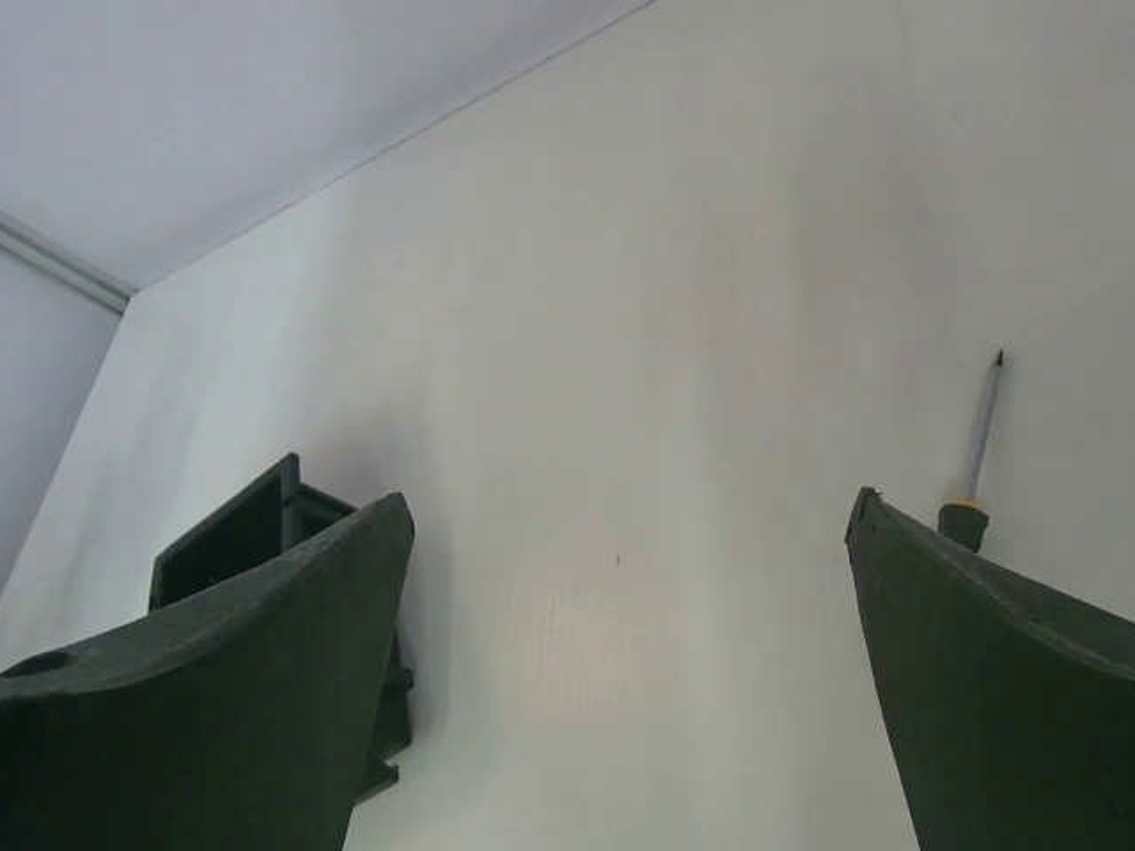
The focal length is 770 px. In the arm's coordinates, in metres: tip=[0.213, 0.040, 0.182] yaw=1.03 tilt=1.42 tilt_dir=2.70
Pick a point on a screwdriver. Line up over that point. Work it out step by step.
Screwdriver: at (979, 440)
Where the gripper would land: (873, 663)
Gap right in the picture: about 0.054 m
Gap up in the picture: about 0.078 m
Picture right, in the arm's axes = (cos(yaw), sin(yaw)) = (cos(1.03), sin(1.03)) = (0.515, 0.857)
Picture up, in the arm's axes = (-sin(yaw), cos(yaw)) = (-0.857, 0.515)
Move = gap right * picture right + gap up * picture up = 0.054 * (0.515, 0.857) + 0.078 * (-0.857, 0.515) = (-0.039, 0.086) m
Target = tip + move = (0.213, 0.040) + (-0.039, 0.086) = (0.174, 0.126) m
Length of the move = sqrt((-0.039)^2 + 0.086^2) = 0.094 m
Lined up before the move (within 0.02 m)? 0.094 >= 0.02, so no
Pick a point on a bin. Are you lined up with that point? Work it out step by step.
Bin: at (243, 532)
Where the gripper would land: (873, 663)
Gap right in the picture: about -0.338 m
Gap up in the picture: about 0.100 m
Picture right, in the arm's axes = (cos(yaw), sin(yaw)) = (cos(1.03), sin(1.03)) = (0.515, 0.857)
Picture up, in the arm's axes = (-sin(yaw), cos(yaw)) = (-0.857, 0.515)
Move = gap right * picture right + gap up * picture up = -0.338 * (0.515, 0.857) + 0.100 * (-0.857, 0.515) = (-0.260, -0.238) m
Target = tip + move = (0.213, 0.040) + (-0.260, -0.238) = (-0.047, -0.198) m
Length of the move = sqrt((-0.260)^2 + (-0.238)^2) = 0.352 m
Lined up (within 0.02 m)? 0.352 >= 0.02, so no
